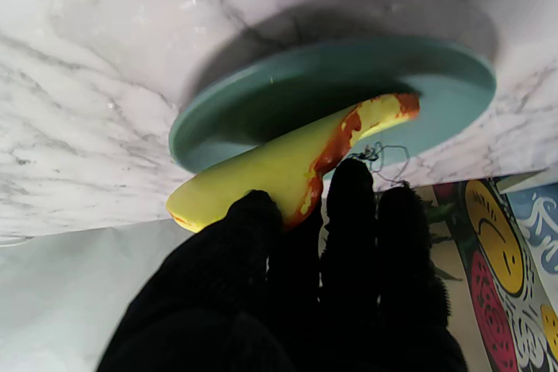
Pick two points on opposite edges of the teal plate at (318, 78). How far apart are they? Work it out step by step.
Real size ~ 14.4 cm
Opposite edges: (182, 112), (495, 88)
Apparent size = sqrt((495 - 182)**2 + (112 - 88)**2) = 314 px
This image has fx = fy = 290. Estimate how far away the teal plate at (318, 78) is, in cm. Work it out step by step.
Distance = focal length * real size / apparent size = 290 * 14.4 / 314 = 13.3 cm
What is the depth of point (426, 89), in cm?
14.0
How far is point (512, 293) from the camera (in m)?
0.66
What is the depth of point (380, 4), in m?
0.11
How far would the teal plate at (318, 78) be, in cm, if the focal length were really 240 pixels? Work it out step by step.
Distance = focal length * real size / apparent size = 240 * 14.4 / 314 = 11.0 cm
